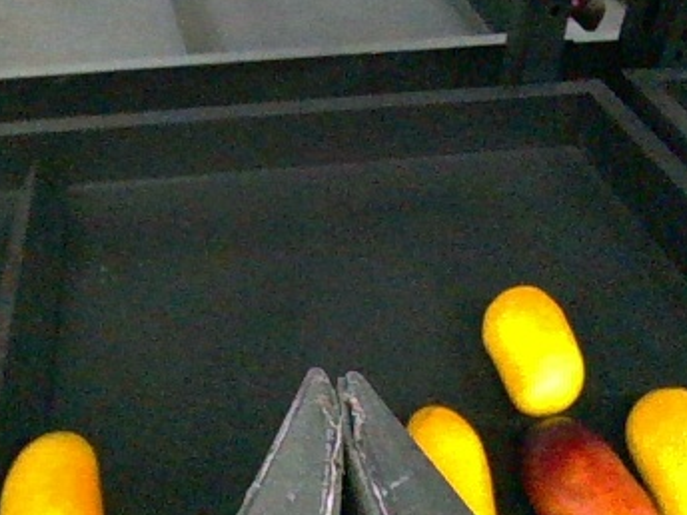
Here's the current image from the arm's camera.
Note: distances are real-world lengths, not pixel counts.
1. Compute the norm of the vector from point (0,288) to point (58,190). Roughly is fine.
About 15 centimeters
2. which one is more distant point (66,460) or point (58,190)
Point (58,190)
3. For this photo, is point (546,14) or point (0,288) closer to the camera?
Point (0,288)
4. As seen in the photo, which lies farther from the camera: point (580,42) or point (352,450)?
Point (580,42)
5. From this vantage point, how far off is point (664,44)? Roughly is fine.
About 91 centimeters
